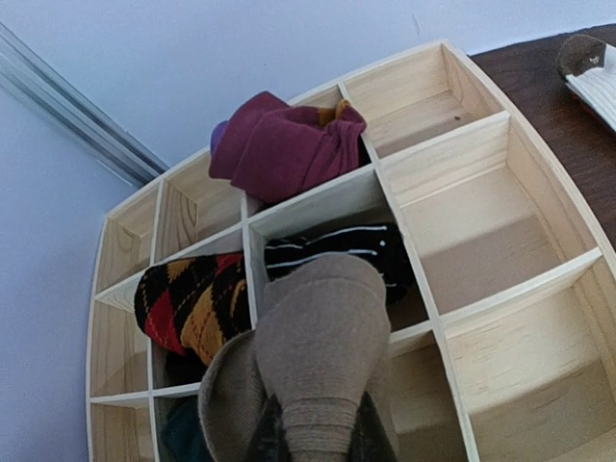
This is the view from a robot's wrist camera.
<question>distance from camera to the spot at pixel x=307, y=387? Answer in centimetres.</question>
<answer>7.7cm</answer>
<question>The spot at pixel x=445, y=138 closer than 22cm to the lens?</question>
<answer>yes</answer>
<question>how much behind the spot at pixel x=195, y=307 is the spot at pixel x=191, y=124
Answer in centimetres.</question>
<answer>12.0cm</answer>
